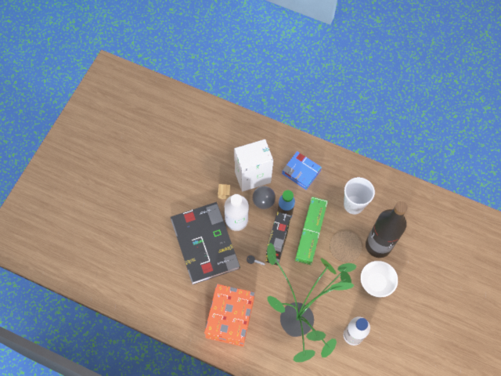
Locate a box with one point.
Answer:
[229, 315]

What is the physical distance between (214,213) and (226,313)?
307mm

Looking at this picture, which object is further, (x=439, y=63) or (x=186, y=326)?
(x=439, y=63)

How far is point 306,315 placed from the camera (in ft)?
5.916

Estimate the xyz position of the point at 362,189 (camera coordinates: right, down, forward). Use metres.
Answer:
(0.320, 0.006, 1.973)

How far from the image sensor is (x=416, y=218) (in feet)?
6.551

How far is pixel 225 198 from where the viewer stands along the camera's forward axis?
2008 mm

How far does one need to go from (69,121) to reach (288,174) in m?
0.686

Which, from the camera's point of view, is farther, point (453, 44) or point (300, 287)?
point (453, 44)

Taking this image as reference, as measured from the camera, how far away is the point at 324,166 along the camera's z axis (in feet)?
6.745

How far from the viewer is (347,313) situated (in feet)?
6.190

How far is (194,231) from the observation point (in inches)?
76.73

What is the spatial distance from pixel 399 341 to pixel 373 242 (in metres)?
0.272

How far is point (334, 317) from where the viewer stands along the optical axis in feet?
6.175

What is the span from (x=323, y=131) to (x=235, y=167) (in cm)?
114.6

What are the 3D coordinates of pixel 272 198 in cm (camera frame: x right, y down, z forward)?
(6.1, 3.0, 195.4)

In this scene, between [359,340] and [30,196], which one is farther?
[30,196]

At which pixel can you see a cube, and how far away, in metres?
[224, 191], 1.986 metres

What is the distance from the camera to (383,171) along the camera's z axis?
2.053m
